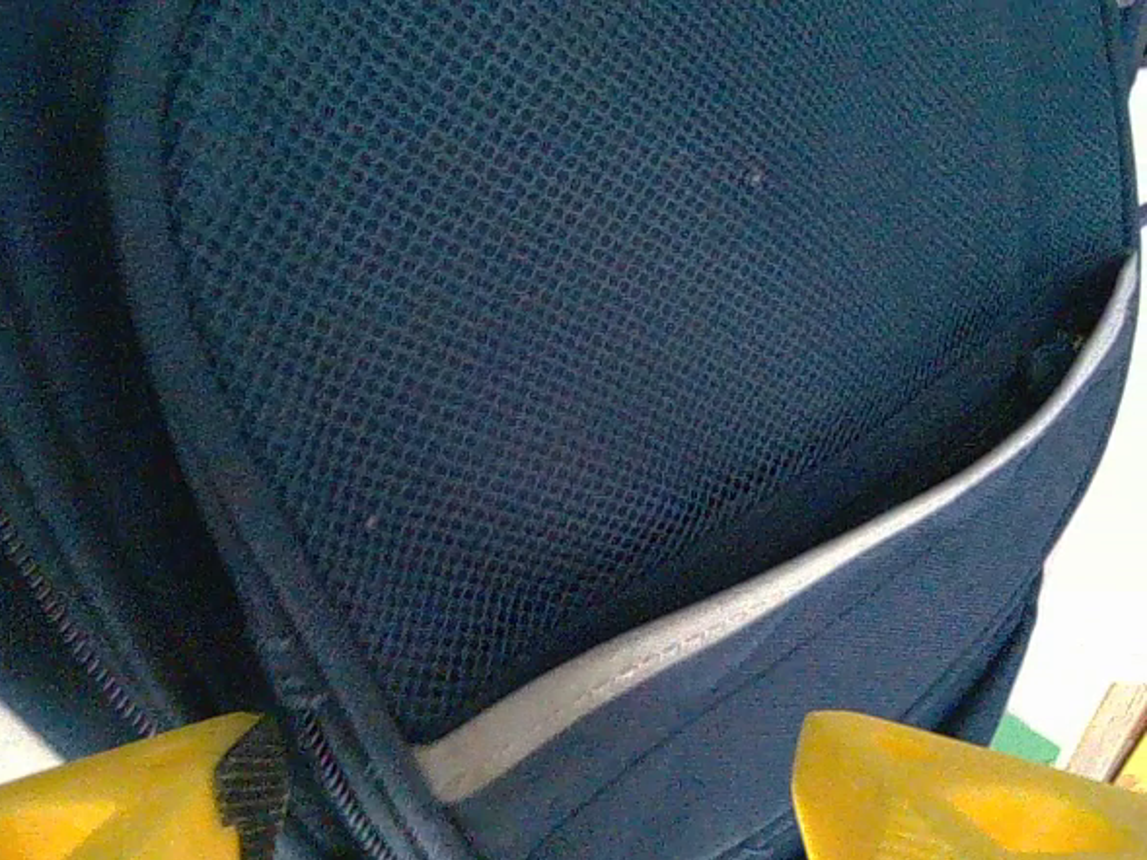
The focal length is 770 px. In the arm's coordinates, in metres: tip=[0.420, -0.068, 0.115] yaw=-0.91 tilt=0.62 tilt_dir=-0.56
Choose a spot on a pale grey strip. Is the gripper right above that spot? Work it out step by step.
Pale grey strip: at (474, 753)
Going straight down, the gripper lands at: (456, 672)
Error right in the image ≈ 0.000 m
Error up in the image ≈ -0.011 m
Image right, in the arm's axes = (cos(yaw), sin(yaw)) = (cos(-0.91), sin(-0.91)) = (0.614, -0.790)
Image up, in the arm's axes = (-sin(yaw), cos(yaw)) = (0.790, 0.614)
Move = error right × image right + error up × image up = 0.000 × (0.614, -0.790) + (-0.011) × (0.790, 0.614) = (-0.009, -0.007) m
New position = tip + move = (0.420, -0.068) + (-0.009, -0.007) = (0.411, -0.075) m
Length of the move = √((-0.009)² + (-0.007)²) = 0.011 m
Lined up (within 0.02 m)? 0.011 < 0.02, so yes
